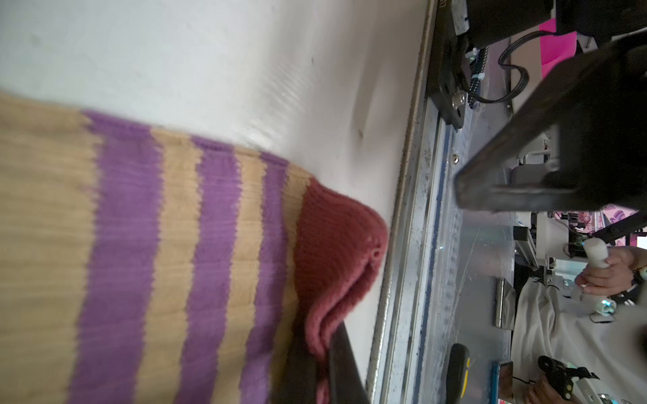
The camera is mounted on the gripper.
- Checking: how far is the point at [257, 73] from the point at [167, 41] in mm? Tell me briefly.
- roughly 27 mm
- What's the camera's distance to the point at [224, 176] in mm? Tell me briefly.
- Looks like 67 mm.
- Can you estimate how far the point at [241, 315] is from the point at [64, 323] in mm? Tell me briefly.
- The distance is about 41 mm.
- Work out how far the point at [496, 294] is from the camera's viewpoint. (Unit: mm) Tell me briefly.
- I'd estimate 386 mm.
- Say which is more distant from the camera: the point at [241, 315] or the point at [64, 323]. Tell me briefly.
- I think the point at [241, 315].
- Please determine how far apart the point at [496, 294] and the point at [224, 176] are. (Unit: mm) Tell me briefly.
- Somewhere around 481 mm.
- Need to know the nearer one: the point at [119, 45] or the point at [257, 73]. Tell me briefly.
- That's the point at [119, 45].
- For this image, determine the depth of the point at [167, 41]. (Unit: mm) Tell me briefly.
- Estimated at 61 mm.
